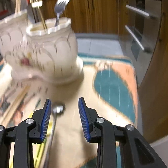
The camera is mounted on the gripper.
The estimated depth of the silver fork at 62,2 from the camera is 151 mm.
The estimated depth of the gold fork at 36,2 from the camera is 151 mm.
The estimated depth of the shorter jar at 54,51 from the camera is 144 mm.
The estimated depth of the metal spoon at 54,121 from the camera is 156 mm.
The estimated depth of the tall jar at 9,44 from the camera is 137 mm.
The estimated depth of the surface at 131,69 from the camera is 236 mm.
